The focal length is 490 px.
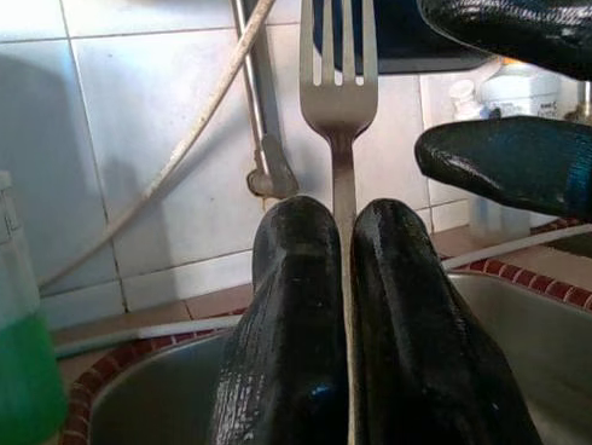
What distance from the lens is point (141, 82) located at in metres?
0.471

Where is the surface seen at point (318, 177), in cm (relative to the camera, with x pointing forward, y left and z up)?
(55.0, -2.5, 5.1)

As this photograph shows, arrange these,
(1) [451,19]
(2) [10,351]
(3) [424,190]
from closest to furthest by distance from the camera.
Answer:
1. (1) [451,19]
2. (2) [10,351]
3. (3) [424,190]

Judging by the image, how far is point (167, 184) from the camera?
492mm

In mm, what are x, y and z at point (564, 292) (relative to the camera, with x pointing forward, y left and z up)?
(424, -237, -62)

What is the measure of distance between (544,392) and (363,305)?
1.499 ft

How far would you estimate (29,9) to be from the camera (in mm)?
429

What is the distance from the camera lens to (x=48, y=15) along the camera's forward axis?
0.435 metres

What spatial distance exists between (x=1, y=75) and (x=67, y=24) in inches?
2.87

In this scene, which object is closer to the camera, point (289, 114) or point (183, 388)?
point (183, 388)

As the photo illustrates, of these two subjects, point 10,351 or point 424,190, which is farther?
point 424,190

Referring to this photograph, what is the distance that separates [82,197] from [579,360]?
471mm

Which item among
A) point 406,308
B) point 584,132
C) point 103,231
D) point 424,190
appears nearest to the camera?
point 406,308

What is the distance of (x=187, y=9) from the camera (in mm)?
477

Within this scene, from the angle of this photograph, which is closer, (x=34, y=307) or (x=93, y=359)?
(x=34, y=307)

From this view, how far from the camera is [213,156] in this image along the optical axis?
50.4 centimetres

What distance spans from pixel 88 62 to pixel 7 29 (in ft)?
0.227

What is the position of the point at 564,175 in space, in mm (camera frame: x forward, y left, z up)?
(141, -80, 14)

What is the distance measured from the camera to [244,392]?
0.196ft

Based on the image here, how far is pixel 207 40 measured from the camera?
19.20 inches

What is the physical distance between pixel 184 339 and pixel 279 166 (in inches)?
7.07

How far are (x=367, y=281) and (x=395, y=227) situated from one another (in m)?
0.014

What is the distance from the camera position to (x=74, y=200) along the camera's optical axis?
0.463 m
